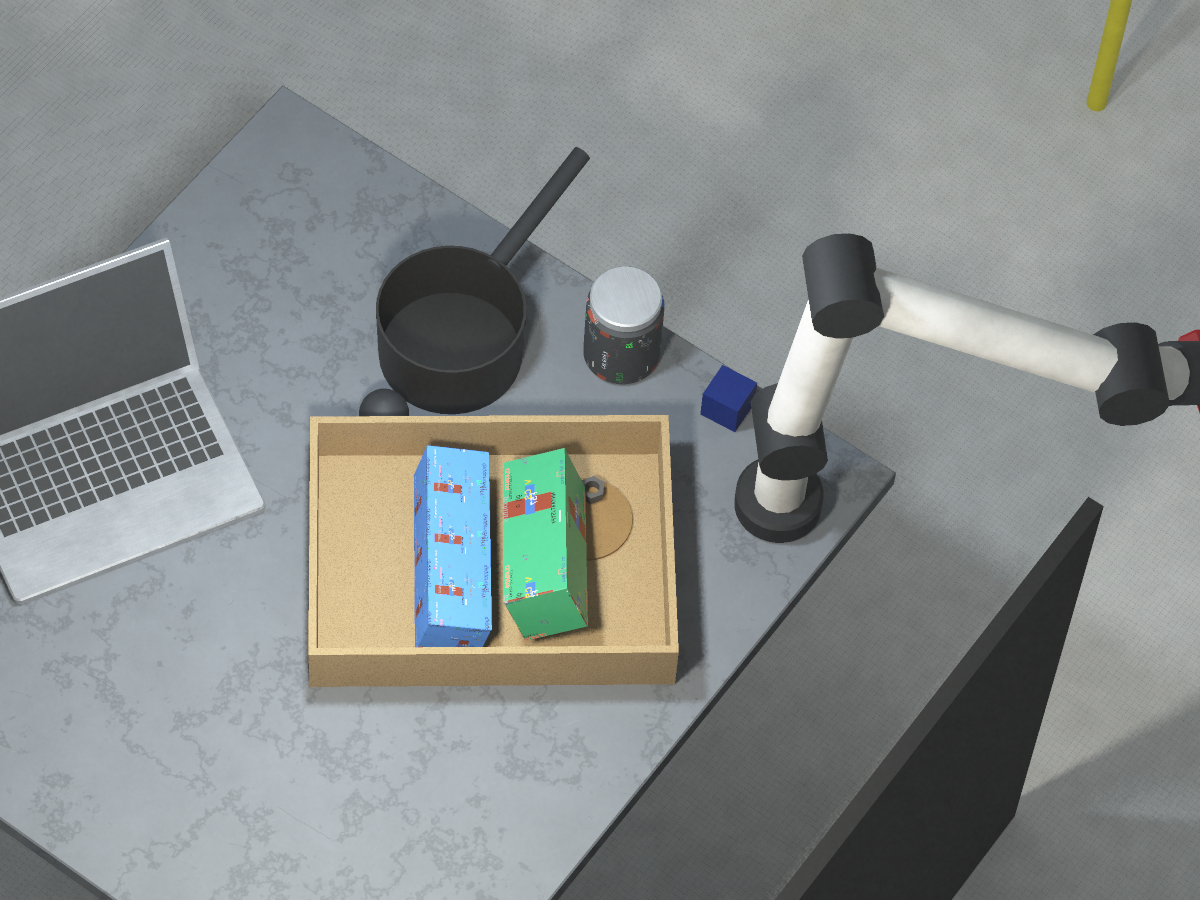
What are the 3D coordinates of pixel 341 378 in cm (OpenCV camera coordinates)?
(-29.5, -8.2, 478.3)

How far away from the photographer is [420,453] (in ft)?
15.513

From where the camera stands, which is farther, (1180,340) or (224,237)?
(224,237)

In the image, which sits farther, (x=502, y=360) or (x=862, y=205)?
(x=862, y=205)

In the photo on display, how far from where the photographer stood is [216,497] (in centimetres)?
468.3

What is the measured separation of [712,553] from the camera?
15.372ft

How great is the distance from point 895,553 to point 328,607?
40.38 inches

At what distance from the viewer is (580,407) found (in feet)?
15.668

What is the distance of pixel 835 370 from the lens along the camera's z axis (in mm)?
4429

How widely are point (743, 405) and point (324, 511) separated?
19.22 inches

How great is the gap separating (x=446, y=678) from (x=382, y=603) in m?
0.124

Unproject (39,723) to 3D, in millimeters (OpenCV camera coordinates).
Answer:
(-608, 297, 4545)

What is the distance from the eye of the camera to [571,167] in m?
4.798

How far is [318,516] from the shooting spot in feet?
15.349

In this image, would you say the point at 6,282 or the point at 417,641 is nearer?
the point at 417,641

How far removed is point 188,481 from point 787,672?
3.143 feet

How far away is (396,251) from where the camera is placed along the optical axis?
4874mm
